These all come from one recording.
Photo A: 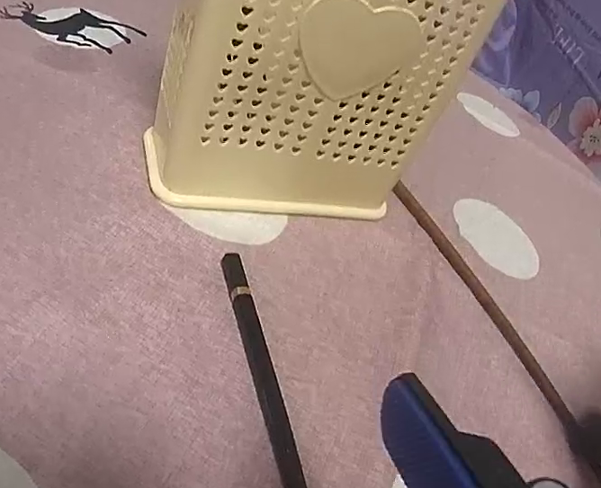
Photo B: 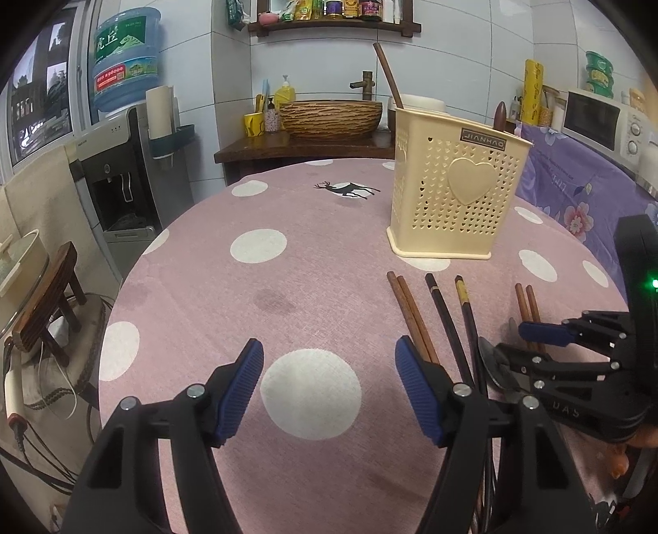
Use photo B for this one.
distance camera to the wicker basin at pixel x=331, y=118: 687 millimeters
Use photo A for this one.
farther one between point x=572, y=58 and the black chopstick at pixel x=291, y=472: Point x=572, y=58
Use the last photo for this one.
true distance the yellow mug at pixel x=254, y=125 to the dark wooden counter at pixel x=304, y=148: 387 millimeters
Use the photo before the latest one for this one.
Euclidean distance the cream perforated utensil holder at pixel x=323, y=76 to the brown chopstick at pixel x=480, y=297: 149 millimeters
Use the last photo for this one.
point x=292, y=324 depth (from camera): 202 millimeters
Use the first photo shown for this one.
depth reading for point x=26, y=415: 159 millimeters
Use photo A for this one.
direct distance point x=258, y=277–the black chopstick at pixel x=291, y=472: 92 millimeters
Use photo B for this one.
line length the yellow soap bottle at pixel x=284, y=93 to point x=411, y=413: 1207 millimeters
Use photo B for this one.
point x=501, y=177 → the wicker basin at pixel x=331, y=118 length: 653 millimeters
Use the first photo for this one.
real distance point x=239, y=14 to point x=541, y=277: 252 millimeters
